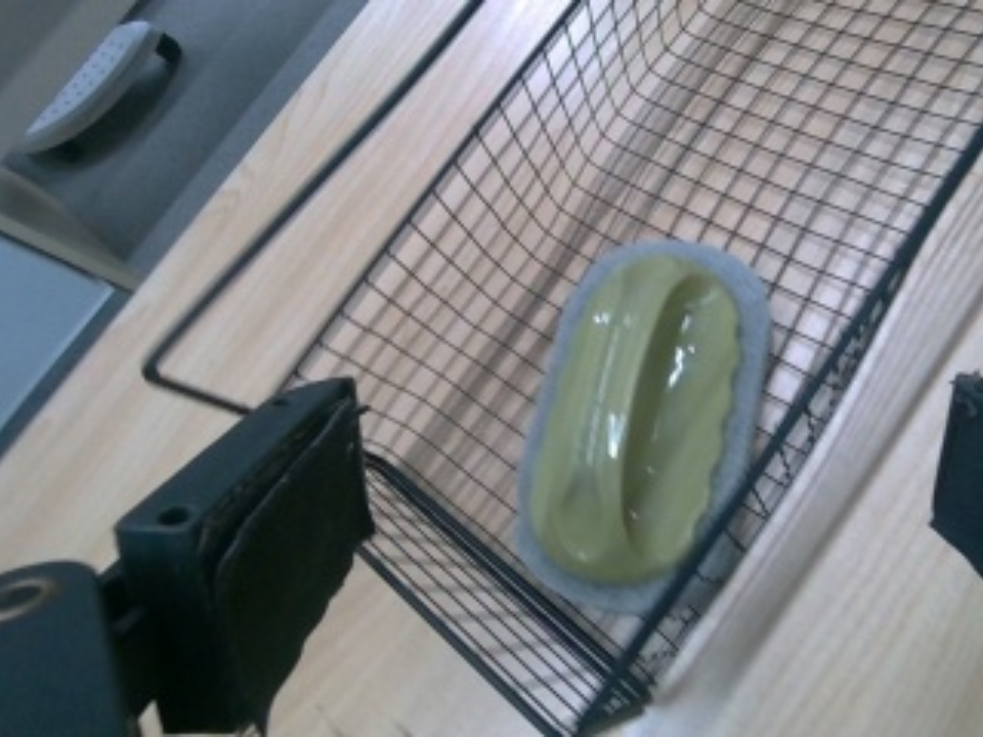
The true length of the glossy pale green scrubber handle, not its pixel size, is 10.9 centimetres.
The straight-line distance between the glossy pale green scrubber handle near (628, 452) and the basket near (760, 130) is 16.1 centimetres.
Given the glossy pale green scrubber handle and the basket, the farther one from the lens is the basket.
